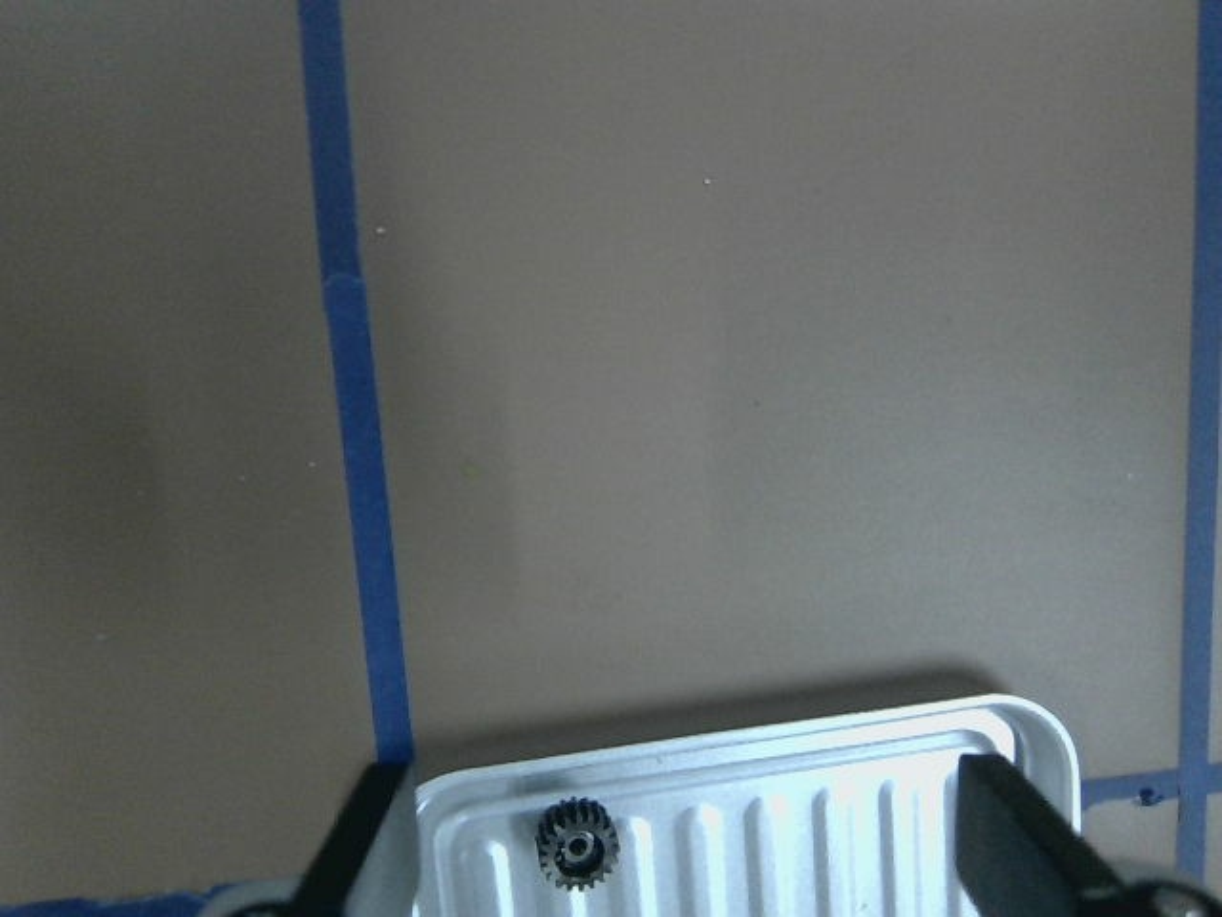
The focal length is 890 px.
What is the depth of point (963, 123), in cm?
23.4
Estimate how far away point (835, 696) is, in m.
0.255
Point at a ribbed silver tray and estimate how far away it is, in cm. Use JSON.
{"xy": [816, 816], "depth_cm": 25.4}
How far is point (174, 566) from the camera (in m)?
0.226
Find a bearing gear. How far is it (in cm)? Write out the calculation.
Location: (579, 841)
Edge pixels: (539, 856), (615, 831)
Span in the image = sqrt((615 - 539)**2 + (856 - 831)**2) = 80 px
Physical span ~ 2.1 cm
Depth = focal length * physical span / span in the image = 890 * 2.1 / 80 = 23.4 cm
